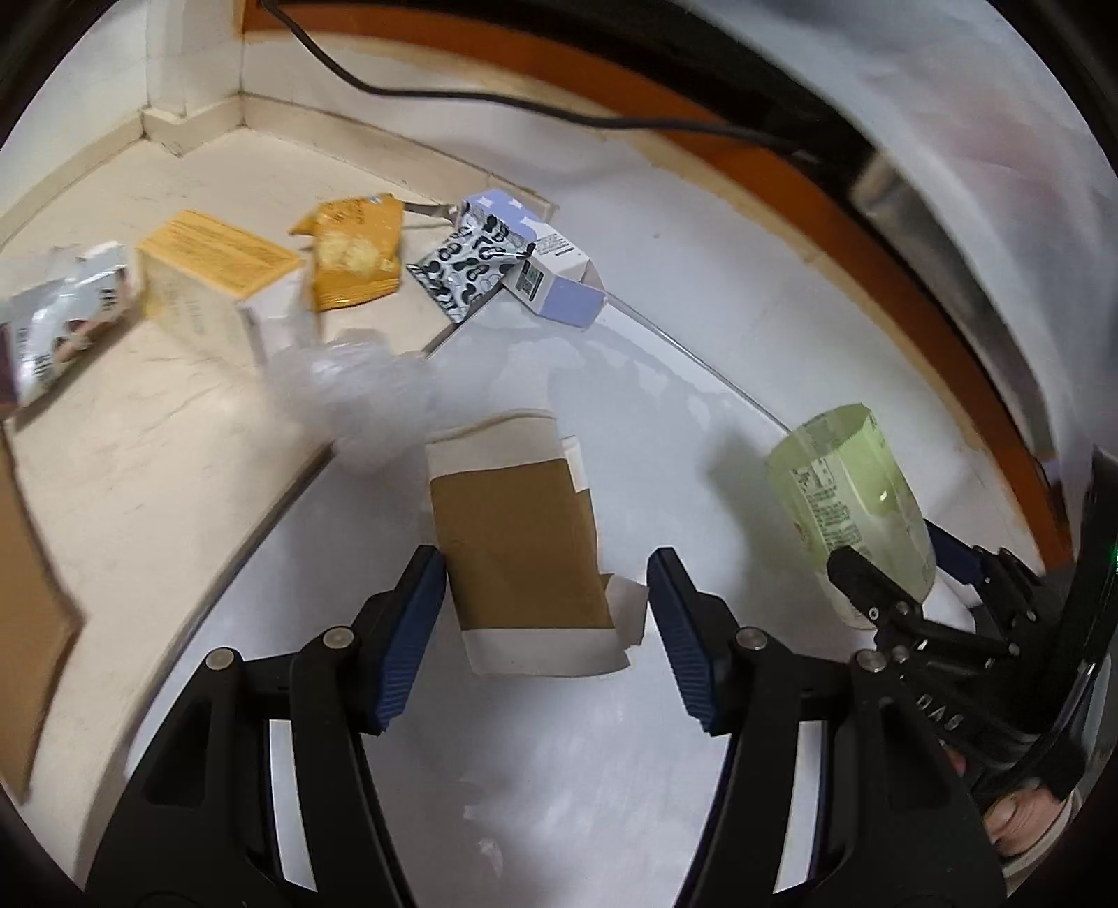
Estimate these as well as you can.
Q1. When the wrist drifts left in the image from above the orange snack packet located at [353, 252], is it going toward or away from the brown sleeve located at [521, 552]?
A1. away from

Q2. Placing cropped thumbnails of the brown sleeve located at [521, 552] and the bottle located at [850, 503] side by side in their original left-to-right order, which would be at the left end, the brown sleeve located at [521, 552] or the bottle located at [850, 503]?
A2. the brown sleeve

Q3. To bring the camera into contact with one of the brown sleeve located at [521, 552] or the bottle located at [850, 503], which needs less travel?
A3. the brown sleeve

